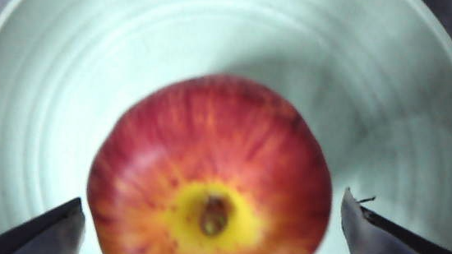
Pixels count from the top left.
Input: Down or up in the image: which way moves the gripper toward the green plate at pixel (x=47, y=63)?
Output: up
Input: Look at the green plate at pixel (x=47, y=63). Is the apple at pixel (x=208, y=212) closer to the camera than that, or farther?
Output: closer
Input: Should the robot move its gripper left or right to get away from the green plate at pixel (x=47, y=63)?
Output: right
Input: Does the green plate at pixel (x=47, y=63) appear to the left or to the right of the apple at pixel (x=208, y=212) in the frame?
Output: left
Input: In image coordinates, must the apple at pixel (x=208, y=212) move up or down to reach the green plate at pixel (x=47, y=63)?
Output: up
